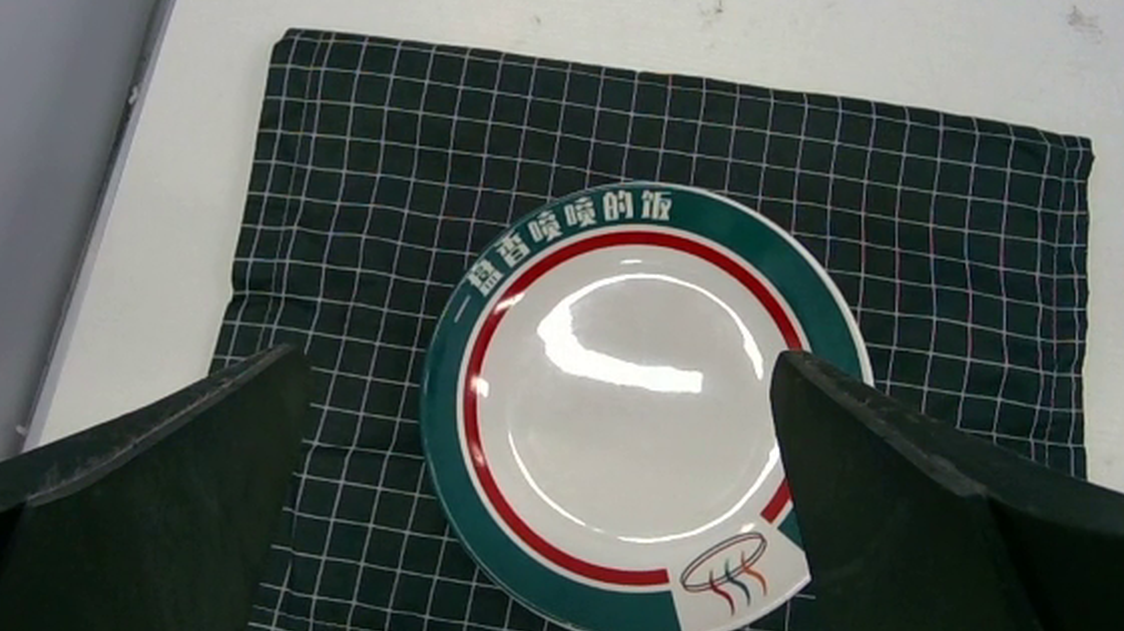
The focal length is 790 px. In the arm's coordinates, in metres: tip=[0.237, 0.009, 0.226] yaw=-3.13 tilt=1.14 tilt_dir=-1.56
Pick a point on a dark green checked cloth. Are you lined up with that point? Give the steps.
Dark green checked cloth: at (401, 151)
Spot straight below the gripper: (554, 432)
Offset right in the picture ≈ -0.076 m
Offset up in the picture ≈ 0.133 m
Picture right, in the arm's axes = (cos(yaw), sin(yaw)) = (cos(-3.13), sin(-3.13)) = (-1.000, -0.012)
Picture up, in the arm's axes = (-sin(yaw), cos(yaw)) = (0.012, -1.000)
Move = offset right × picture right + offset up × picture up = -0.076 × (-1.000, -0.012) + 0.133 × (0.012, -1.000) = (0.078, -0.132) m
Goal = tip + move = (0.237, 0.009) + (0.078, -0.132) = (0.315, -0.123) m
Distance to move = √(0.078² + (-0.132)²) = 0.153 m
Lined up (within 0.02 m)? 0.153 ≥ 0.02, so no
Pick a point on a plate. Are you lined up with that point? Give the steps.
Plate: at (598, 421)
Spot straight below the gripper: (554, 432)
Offset right in the picture ≈ 0.019 m
Offset up in the picture ≈ 0.005 m
Picture right, in the arm's axes = (cos(yaw), sin(yaw)) = (cos(-3.13), sin(-3.13)) = (-1.000, -0.012)
Picture up, in the arm's axes = (-sin(yaw), cos(yaw)) = (0.012, -1.000)
Move = offset right × picture right + offset up × picture up = 0.019 × (-1.000, -0.012) + 0.005 × (0.012, -1.000) = (-0.019, -0.005) m
Goal = tip + move = (0.237, 0.009) + (-0.019, -0.005) = (0.218, 0.004) m
Distance to move = √((-0.019)² + (-0.005)²) = 0.01965 m
Lined up (within 0.02 m)? 0.01965 < 0.02, so yes
